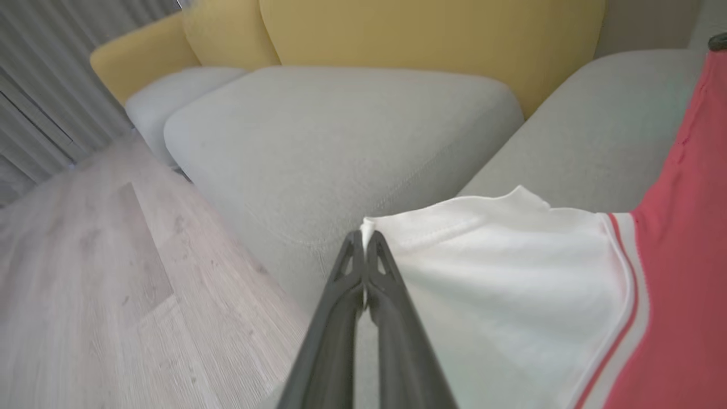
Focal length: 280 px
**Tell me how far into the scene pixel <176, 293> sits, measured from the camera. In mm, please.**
850 mm

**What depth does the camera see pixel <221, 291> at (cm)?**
80.7 cm

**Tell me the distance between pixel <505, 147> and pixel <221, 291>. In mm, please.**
810 mm

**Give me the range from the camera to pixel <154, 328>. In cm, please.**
77.9 cm

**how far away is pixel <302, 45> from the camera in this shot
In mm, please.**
1038 mm

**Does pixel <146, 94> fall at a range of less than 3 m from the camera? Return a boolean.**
true

